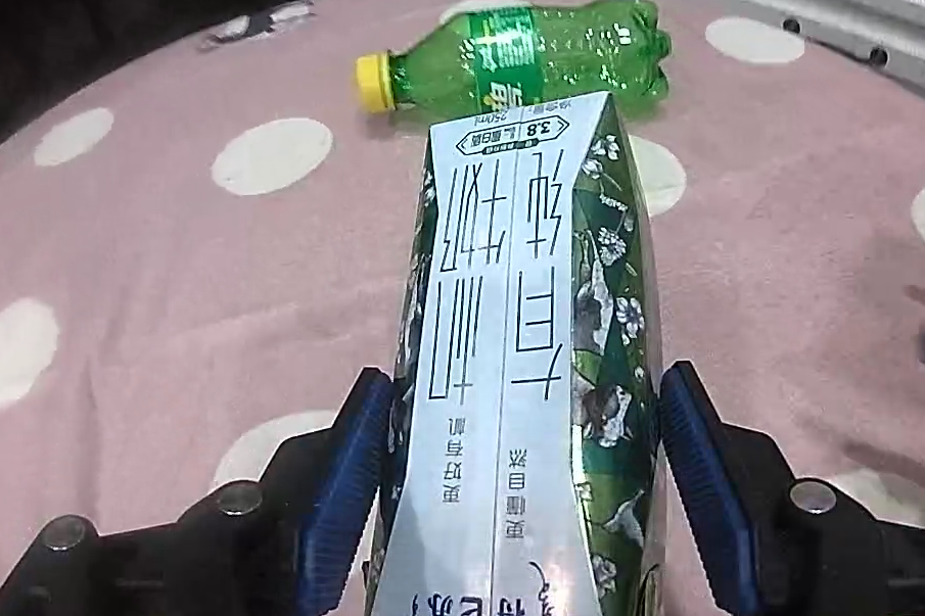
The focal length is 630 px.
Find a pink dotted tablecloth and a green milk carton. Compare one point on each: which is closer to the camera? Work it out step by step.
Pink dotted tablecloth: at (118, 290), depth ≈ 25.7 cm
Green milk carton: at (526, 382), depth ≈ 10.4 cm
Compare the depths: 10.4 < 25.7
Closer to the camera: green milk carton
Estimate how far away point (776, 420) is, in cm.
20.1
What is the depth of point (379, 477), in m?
0.10
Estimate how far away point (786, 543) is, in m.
0.07
